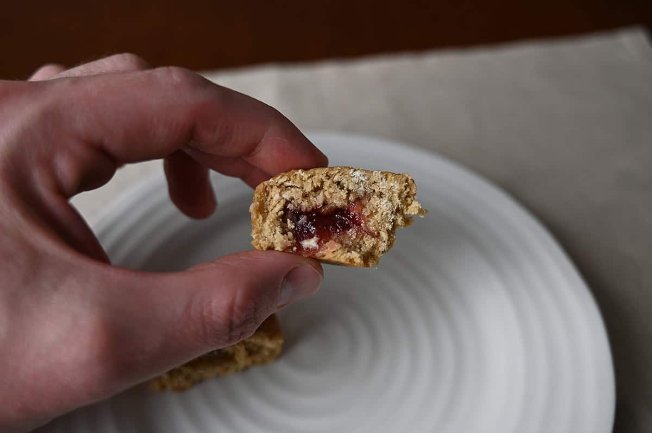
i need the depth for the baked oat snack seen at (333, 214)
Report lengths in centimeters. A rough figure will do. Answer in JSON.
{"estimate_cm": 20}
So how long's the baked oat snack seen at (333, 214) (centimeters)? A rough figure will do. Answer in JSON.
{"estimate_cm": 4}
